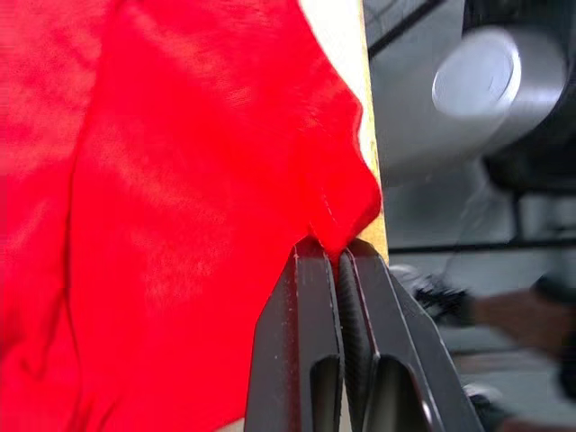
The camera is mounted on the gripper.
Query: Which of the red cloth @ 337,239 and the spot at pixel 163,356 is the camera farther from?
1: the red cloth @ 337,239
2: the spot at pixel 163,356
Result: 2
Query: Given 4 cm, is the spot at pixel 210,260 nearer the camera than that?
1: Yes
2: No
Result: 2
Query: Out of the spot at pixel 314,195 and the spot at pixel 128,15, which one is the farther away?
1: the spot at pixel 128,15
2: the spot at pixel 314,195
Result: 1
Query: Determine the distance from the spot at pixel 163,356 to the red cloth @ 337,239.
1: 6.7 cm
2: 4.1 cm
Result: 1
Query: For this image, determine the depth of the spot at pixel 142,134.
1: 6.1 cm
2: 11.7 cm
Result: 2
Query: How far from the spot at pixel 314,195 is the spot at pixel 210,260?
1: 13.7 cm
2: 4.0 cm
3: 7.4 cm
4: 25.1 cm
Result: 2
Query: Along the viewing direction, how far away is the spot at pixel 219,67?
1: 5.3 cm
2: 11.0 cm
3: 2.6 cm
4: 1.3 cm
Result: 2
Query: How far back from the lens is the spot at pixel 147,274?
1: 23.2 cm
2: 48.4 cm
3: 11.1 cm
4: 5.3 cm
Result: 3
